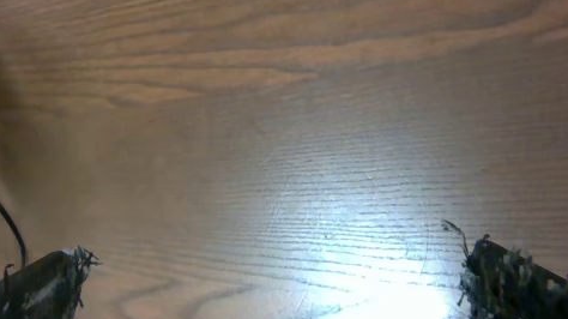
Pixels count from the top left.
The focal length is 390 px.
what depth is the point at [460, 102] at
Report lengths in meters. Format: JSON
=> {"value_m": 0.266}
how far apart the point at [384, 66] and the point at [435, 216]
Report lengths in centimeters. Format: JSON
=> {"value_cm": 11.4}
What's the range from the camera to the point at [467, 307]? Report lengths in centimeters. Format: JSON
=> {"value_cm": 29.5}
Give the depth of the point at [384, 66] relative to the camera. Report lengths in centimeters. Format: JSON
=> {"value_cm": 27.6}
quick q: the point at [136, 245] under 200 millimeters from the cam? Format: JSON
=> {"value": false}
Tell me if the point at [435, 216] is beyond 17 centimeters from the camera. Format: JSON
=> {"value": true}
